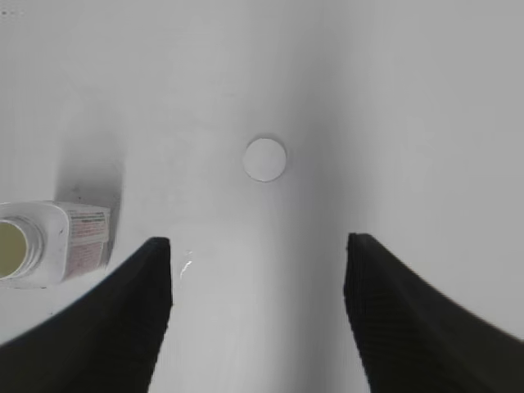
Prompt: Is the cap at (266, 160)'s width under 9 cm? Reply YES or NO.
Response: YES.

Prompt: depth check: the bottle at (57, 244) vs the cap at (266, 160), which is farther
Response: The cap.

